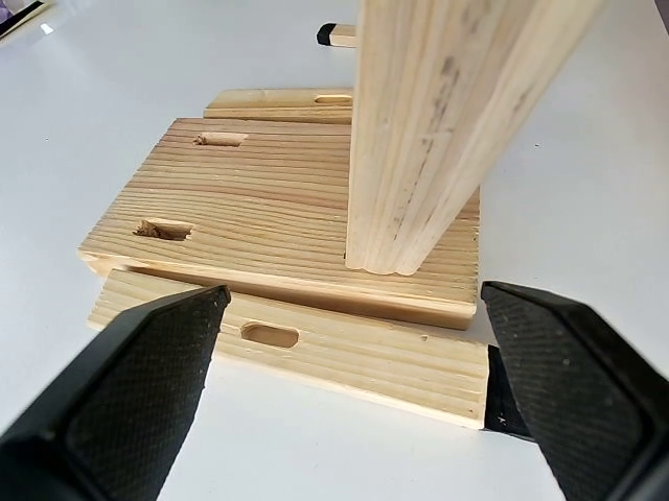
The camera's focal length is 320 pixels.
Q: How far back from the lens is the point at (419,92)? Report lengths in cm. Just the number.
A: 6.7
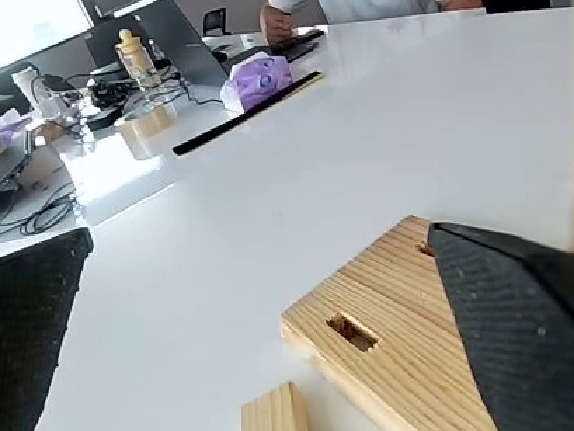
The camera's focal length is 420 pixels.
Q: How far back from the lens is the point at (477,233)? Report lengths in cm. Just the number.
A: 8.5
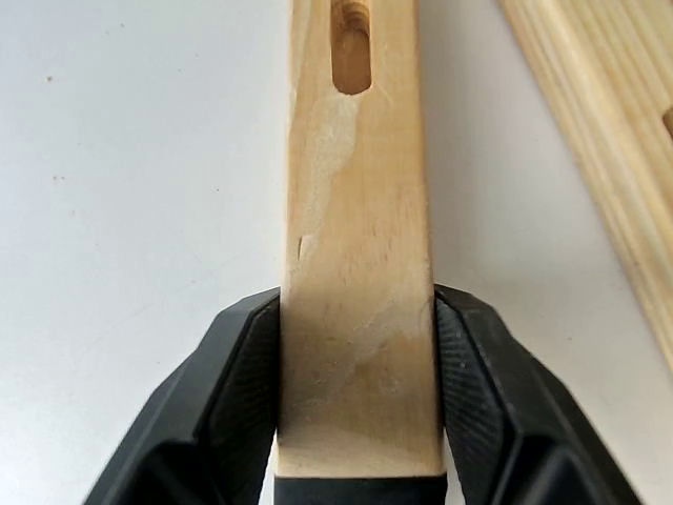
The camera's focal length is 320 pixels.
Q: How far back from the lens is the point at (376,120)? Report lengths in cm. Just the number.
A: 8.8
